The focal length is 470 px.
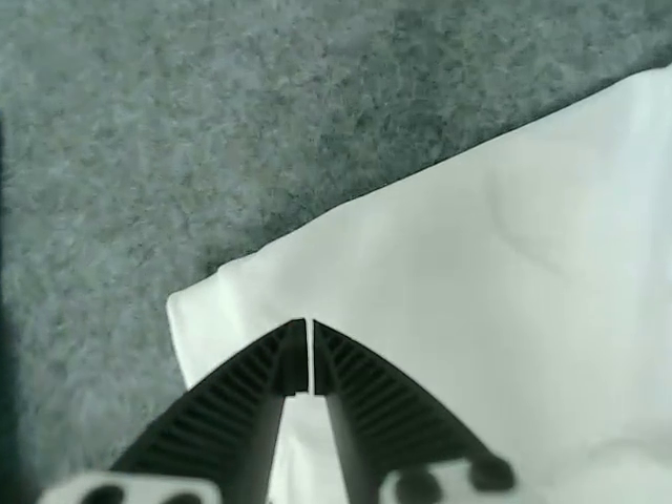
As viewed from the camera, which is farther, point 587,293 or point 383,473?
point 587,293

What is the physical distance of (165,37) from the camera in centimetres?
18.8

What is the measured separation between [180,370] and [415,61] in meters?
0.148

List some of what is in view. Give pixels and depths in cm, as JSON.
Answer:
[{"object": "white cotton shirt", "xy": [504, 264], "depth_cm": 17.6}]

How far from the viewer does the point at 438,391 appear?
0.575 feet

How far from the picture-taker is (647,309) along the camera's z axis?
0.563 ft

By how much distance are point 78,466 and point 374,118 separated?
17.6 centimetres

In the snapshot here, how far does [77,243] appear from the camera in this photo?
187 millimetres

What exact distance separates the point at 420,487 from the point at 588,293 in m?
0.129

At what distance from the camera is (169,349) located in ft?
0.599

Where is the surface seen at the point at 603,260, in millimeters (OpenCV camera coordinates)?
(98, 3, 173)

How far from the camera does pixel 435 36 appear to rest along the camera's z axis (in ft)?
0.596

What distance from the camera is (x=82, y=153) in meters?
0.188

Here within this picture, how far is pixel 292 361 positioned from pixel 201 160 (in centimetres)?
10.0

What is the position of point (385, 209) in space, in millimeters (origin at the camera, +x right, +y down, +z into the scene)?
(20, -17, 180)

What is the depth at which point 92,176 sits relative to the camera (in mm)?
188
